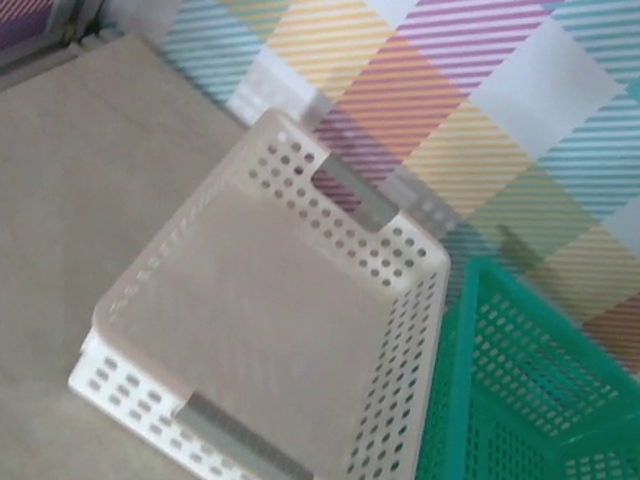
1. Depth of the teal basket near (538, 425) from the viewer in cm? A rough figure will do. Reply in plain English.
It's 58 centimeters away.
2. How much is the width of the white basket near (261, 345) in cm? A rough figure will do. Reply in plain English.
Around 21 centimeters, I'd say.
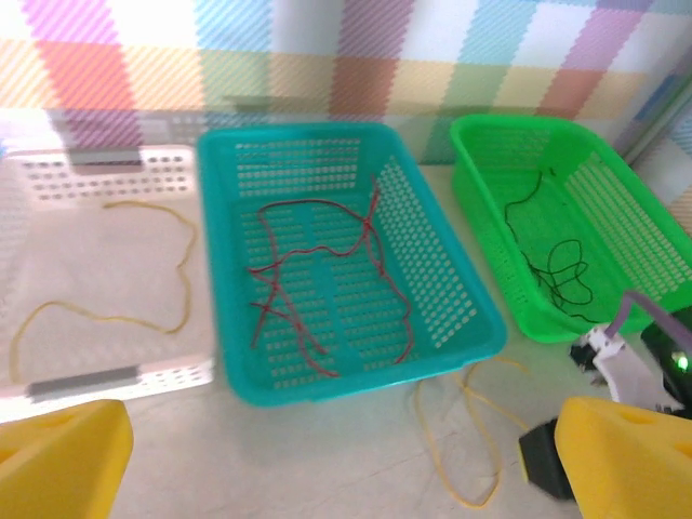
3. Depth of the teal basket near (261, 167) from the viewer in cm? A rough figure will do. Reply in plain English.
It's 56 centimeters away.
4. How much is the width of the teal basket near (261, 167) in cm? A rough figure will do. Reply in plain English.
Around 26 centimeters, I'd say.
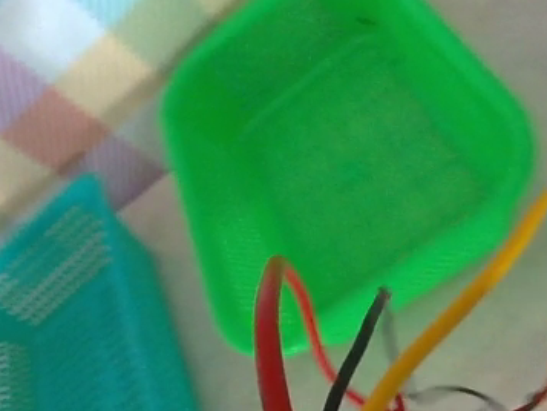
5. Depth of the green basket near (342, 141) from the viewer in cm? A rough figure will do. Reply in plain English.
It's 59 centimeters away.
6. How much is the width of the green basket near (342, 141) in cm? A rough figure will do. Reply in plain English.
Around 26 centimeters, I'd say.
